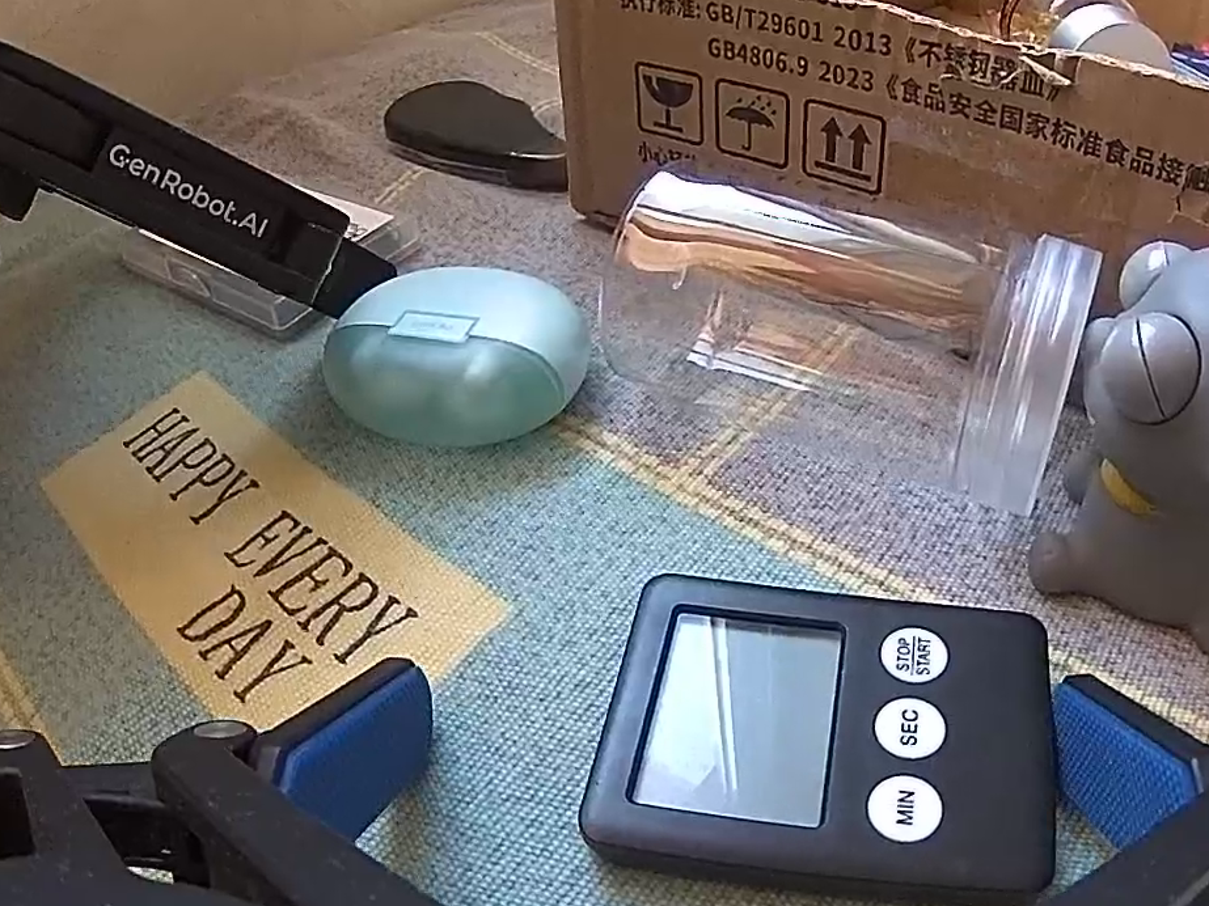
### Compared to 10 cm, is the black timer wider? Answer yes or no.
No.

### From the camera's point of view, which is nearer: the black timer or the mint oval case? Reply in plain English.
The black timer is closer.

